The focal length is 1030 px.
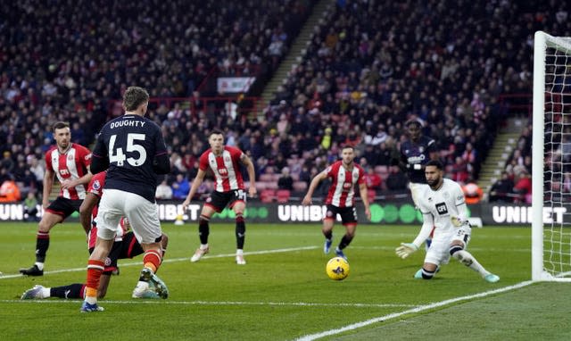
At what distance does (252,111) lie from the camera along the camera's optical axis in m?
41.4

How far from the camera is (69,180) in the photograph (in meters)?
14.5

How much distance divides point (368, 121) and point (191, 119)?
7.51 metres

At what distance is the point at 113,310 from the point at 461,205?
18.7 feet

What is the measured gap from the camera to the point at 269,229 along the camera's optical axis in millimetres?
29172

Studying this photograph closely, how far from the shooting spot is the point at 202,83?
4244 centimetres

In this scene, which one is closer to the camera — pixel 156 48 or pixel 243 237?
pixel 243 237

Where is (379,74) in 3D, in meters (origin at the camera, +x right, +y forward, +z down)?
(3.50, 38.22, -3.57)

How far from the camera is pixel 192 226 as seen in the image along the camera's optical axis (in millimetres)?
31312

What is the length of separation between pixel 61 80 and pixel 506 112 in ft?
62.4

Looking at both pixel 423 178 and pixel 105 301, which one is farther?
pixel 423 178

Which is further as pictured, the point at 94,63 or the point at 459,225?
the point at 94,63

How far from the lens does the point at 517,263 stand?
1695 centimetres

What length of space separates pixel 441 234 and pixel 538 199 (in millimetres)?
1412

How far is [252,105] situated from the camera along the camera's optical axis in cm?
4159

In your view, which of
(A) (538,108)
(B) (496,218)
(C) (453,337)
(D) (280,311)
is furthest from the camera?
(B) (496,218)

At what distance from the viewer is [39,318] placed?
9.52 metres

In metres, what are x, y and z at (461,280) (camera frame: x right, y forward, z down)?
(2.36, 13.79, 1.48)

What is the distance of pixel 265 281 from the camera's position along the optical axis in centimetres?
1362

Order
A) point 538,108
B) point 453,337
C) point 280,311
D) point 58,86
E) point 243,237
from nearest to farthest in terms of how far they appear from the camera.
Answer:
point 453,337 → point 280,311 → point 538,108 → point 243,237 → point 58,86

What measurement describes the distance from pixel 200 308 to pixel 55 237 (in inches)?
620

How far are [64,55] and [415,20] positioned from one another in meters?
15.8

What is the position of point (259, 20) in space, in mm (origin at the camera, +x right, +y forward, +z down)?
(-1149, 44875, -6525)
